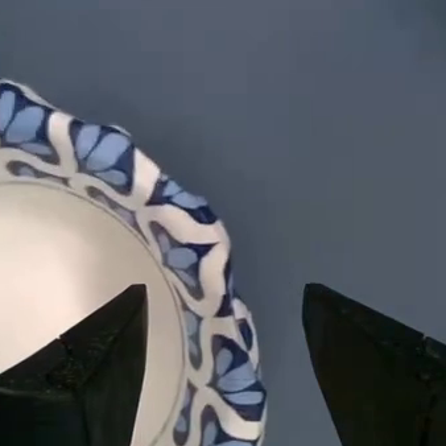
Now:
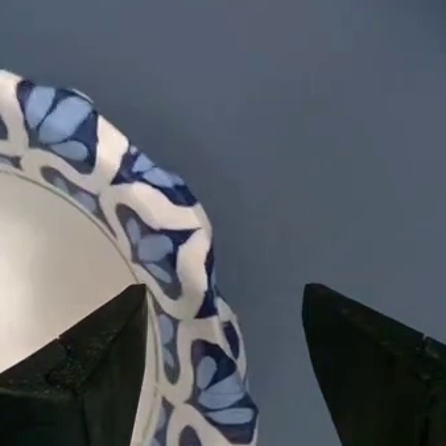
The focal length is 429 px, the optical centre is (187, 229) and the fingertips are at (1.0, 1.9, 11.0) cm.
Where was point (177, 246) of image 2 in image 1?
[200, 257]
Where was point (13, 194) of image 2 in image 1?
[62, 206]
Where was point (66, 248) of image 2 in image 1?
[108, 250]
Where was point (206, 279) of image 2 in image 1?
[224, 285]
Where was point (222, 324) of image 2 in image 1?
[238, 321]
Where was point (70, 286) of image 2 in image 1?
[114, 282]
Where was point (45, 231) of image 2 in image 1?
[90, 236]
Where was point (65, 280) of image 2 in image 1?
[109, 276]
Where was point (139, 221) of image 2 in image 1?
[168, 235]
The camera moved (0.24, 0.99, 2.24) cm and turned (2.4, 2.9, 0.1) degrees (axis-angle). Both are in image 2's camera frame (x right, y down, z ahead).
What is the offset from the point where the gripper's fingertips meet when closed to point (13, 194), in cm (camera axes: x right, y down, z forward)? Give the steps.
Same point in image 1: (62, 206)
Lens distortion: small
Corrected for the turn = (62, 206) rotated by (-2.4, -2.9, -0.1) degrees = (38, 224)
Disparity in y = 224 − 194 = 30 px
Pixels from centre = 224 − 229 = -5 px
Depth = (focal length × move down − pixels from centre × move ahead) / disparity = (429 × 0.99 − (-5) × 2.24) / 30 = (424.71 − (-11.2)) / 30 = 435.91 / 30 = 14.5 cm
Right of the camera = (x − centre x) × depth / focal length = (13 − 187) × 14.5 / 429 = -5.9 cm
Down from the camera = (y − centre y) × depth / focal length = (194 − 229) × 14.5 / 429 = -1.2 cm
Offset = (right, down, depth) − fingertips = (-5.9, -1.2, 14.5) − (1.0, 1.9, 11.0) = (-6.9, -3.1, 3.5) cm
Would closing now pinch that exact spot? no
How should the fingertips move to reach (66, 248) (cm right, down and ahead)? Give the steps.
Same point in image 1: (108, 250)
Lens distortion: small
Corrected for the turn = (108, 250) rotated by (-2.4, -2.9, -0.1) degrees = (85, 269)
Disparity in y = 269 − 248 = 21 px
Pixels from centre = 269 − 229 = 40 px
Depth = (focal length × move down − pixels from centre × move ahead) / disparity = (429 × 0.99 − 40 × 2.24) / 21 = (424.71 − 89.6) / 21 = 335.11 / 21 = 16.0 cm
Right of the camera = (x − centre x) × depth / focal length = (66 − 187) × 16.0 / 429 = -4.5 cm
Down from the camera = (y − centre y) × depth / focal length = (248 − 229) × 16.0 / 429 = 0.7 cm
Offset = (right, down, depth) − fingertips = (-4.5, 0.7, 16.0) − (1.0, 1.9, 11.0) = (-5.5, -1.2, 5.0) cm
Would closing now pinch that exact spot? no
